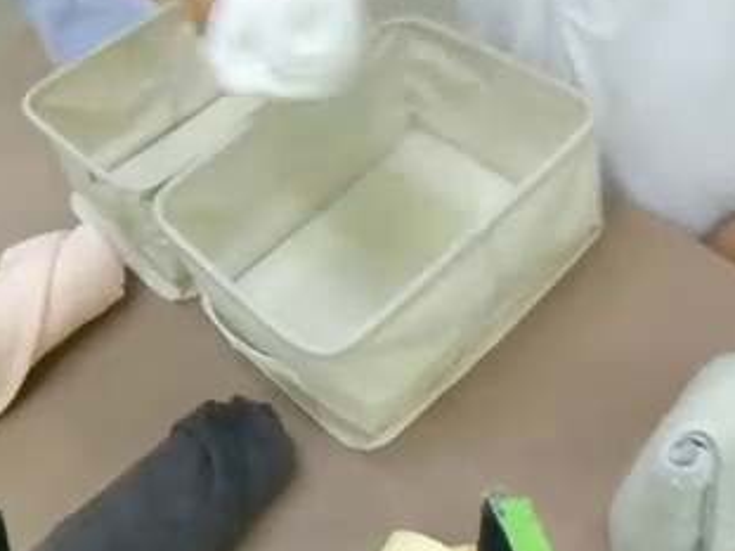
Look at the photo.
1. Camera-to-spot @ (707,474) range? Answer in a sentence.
The distance between the lens and the spot @ (707,474) is 14.4 in.
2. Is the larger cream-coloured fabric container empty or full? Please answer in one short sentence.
The larger container is empty.
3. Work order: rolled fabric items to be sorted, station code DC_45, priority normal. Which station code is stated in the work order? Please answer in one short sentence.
The station code is DC_45.
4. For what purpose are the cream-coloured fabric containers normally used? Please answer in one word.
Storage
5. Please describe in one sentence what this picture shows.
The picture shows two open cream-coloured fabric containers on a brown surface, with rolled pieces of fabric in several colours around them and a blurred white item held above them.
